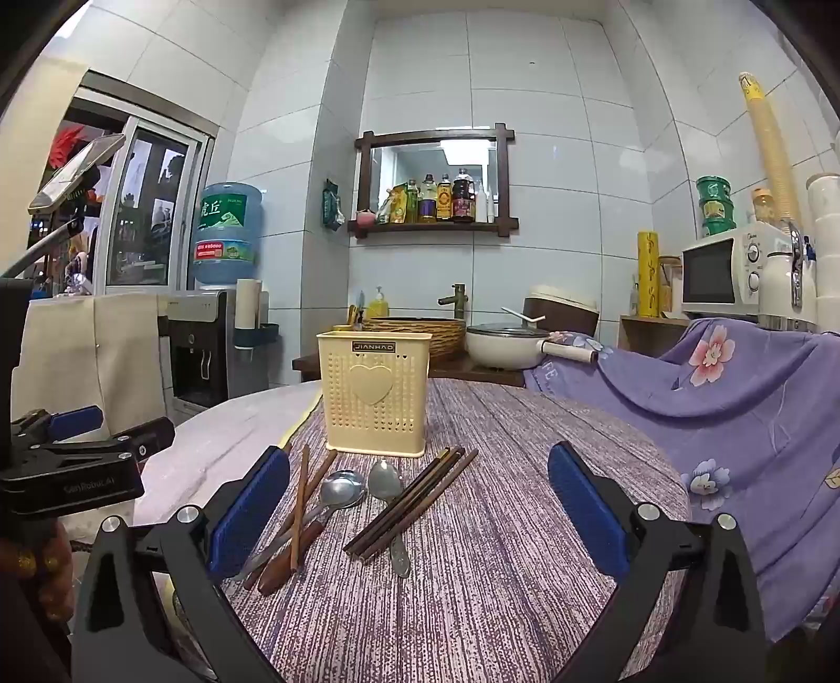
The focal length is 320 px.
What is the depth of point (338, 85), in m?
1.093
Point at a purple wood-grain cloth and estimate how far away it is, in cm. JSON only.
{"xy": [503, 591], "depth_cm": 17.5}
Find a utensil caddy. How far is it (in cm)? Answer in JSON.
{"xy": [374, 375], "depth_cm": 38.8}
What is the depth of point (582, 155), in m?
1.181
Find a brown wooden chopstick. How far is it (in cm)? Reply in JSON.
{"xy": [412, 515], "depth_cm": 26.6}
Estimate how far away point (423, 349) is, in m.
0.381
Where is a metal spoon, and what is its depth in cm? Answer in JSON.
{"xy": [383, 480], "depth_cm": 30.9}
